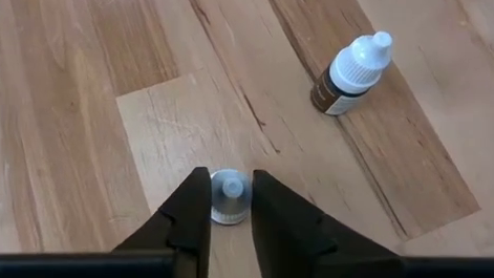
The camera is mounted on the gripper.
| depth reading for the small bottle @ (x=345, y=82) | 12.8 centimeters |
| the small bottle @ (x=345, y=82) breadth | 1.7 centimeters |
